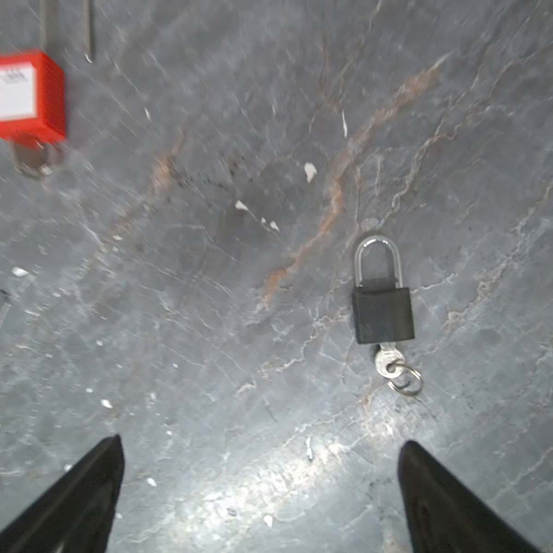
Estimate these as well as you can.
Question: How long is the dark padlock from one end to the other (cm)? Round it. Just the number.
Answer: 6

Question: Please report the distance between the lens and the dark padlock. I need it in cm. Round it. Just the number.
Answer: 18

Question: I'm curious how wide the dark padlock is. I need it in cm. Round it. Just the number.
Answer: 3

